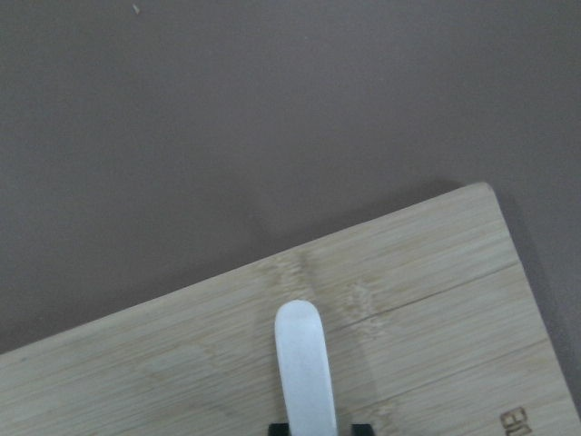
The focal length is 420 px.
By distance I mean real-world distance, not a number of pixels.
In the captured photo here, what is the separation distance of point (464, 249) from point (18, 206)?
181 mm

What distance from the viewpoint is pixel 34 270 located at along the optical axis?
0.567 feet

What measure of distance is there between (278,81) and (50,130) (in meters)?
0.097

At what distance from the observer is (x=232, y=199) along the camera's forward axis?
0.176 metres

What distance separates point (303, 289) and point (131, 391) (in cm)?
7.5

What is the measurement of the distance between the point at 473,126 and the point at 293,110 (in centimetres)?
7.6

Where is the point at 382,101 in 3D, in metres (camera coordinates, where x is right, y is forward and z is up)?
(0.039, 0.179, 0.051)

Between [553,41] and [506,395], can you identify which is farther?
[553,41]

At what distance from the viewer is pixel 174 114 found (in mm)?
177

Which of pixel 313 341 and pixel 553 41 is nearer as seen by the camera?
pixel 313 341

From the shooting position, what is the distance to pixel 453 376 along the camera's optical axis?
0.159 metres

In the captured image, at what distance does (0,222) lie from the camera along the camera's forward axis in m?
0.174

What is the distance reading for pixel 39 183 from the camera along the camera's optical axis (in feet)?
0.573

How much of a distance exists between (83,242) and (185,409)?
78mm

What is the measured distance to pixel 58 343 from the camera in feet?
0.519

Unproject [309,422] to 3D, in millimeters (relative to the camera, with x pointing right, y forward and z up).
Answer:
(6, 142, -68)

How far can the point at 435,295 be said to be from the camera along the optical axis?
6.35 inches

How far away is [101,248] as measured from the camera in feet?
0.570

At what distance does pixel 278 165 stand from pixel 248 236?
0.032m

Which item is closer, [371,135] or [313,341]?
[313,341]

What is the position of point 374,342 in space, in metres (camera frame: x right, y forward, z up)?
(0.032, 0.160, -0.046)
